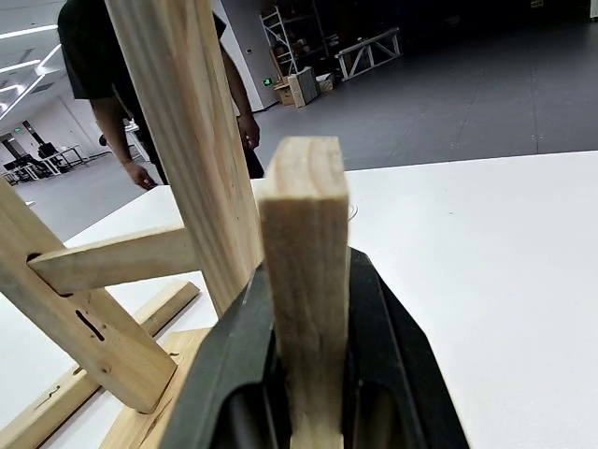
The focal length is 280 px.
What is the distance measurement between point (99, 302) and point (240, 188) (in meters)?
0.140

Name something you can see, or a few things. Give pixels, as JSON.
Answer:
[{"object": "short crossbar", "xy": [306, 271]}]

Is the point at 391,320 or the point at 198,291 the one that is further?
the point at 198,291

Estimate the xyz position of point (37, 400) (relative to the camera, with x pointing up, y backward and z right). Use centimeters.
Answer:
(-14.9, -25.8, -25.0)

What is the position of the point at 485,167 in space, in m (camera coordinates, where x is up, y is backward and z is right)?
(0.086, -0.344, 0.214)

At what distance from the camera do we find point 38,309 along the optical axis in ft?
0.549

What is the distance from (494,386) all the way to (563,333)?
0.188 ft

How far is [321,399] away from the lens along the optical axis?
67 mm

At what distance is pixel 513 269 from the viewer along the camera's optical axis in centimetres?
22.2

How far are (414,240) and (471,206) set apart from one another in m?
0.074

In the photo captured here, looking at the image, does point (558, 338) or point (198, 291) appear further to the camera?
point (198, 291)

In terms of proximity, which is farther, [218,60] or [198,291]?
[198,291]

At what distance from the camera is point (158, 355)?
223 mm

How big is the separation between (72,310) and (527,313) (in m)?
0.295

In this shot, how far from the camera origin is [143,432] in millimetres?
191

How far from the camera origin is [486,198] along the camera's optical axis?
0.982 feet

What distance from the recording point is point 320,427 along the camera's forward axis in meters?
0.071

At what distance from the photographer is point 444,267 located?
247 mm
